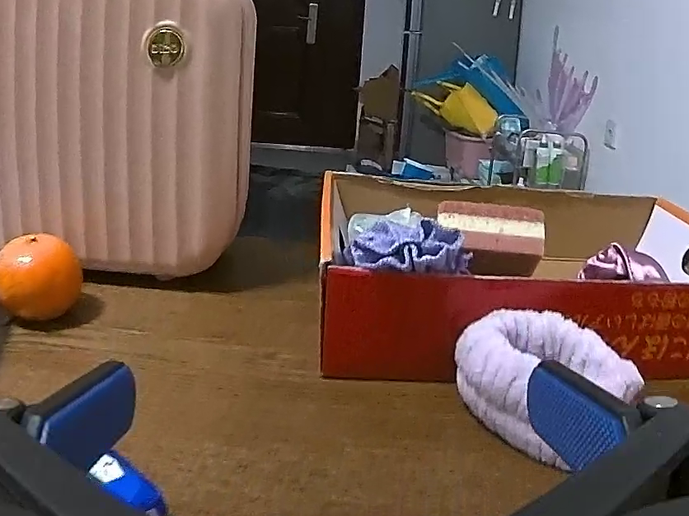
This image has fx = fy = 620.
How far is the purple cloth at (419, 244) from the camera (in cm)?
33.0
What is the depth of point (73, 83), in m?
0.396
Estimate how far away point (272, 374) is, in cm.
34.8
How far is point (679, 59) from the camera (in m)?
1.349
